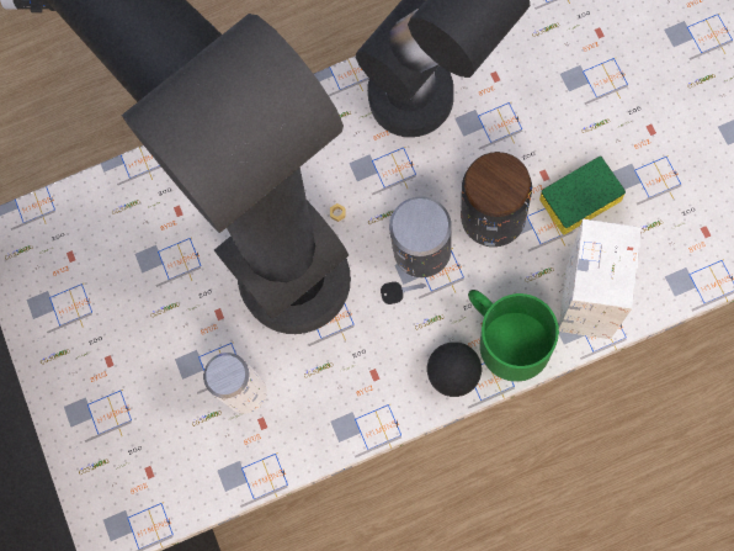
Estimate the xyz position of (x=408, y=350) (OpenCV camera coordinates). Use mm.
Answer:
(52, 94, 1396)

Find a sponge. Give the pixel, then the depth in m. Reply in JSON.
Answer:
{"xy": [581, 195], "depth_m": 1.394}

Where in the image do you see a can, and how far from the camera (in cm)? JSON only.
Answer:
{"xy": [234, 382], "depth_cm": 126.4}

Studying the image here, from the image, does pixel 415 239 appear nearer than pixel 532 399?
Yes

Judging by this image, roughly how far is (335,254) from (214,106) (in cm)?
53.9

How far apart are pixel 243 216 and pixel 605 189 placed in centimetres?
62.5

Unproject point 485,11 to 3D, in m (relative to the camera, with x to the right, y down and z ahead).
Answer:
(0.117, -0.259, 1.099)

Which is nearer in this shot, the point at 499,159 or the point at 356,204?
the point at 499,159

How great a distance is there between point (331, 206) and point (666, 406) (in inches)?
43.55

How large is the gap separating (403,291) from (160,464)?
1.215 feet

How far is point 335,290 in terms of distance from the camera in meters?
1.39

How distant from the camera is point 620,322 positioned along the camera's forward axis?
1286 millimetres

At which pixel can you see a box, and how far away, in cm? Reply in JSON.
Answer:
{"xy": [600, 279], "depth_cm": 122.7}

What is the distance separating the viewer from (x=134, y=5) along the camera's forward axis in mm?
838

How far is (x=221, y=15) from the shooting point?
255.5 centimetres

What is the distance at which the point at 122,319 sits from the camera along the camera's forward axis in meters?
1.43

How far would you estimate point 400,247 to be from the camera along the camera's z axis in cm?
131.8

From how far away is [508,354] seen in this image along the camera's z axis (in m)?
1.38

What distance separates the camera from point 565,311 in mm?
1300

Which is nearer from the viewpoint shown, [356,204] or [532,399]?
[356,204]

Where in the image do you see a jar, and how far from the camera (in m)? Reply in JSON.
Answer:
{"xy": [495, 199], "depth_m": 1.296}
